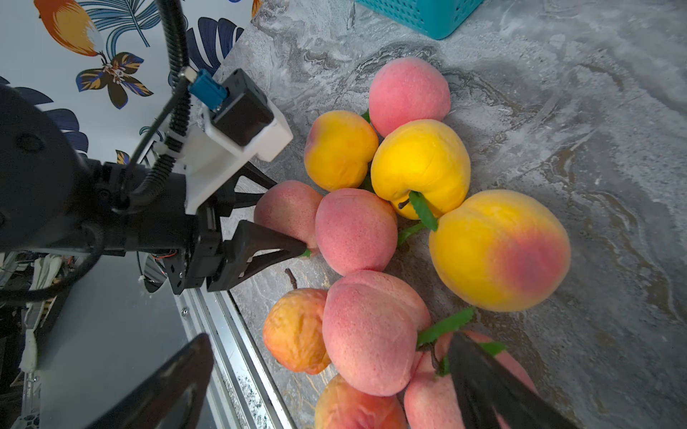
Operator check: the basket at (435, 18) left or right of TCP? Right.
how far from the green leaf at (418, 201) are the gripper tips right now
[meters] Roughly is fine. About 0.13 m.
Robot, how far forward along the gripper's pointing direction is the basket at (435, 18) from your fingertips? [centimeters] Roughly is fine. 25 cm from the fingertips.
